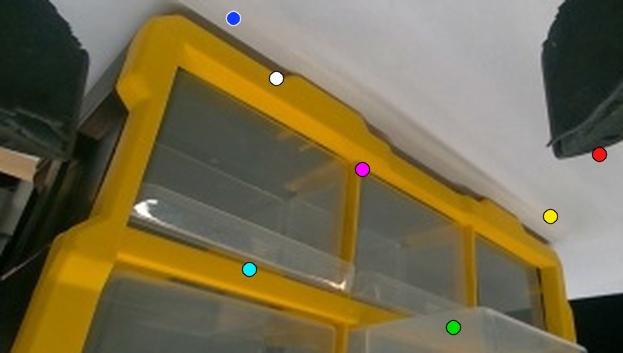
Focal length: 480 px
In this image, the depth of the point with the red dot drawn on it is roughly 29.1 cm.
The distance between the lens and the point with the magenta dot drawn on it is 29.1 cm.
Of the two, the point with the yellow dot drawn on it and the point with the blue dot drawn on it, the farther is the point with the yellow dot drawn on it.
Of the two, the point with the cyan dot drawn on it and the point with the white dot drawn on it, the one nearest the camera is the point with the cyan dot drawn on it.
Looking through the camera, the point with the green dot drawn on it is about 20.5 cm away.
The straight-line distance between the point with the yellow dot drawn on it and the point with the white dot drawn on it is 26.3 cm.
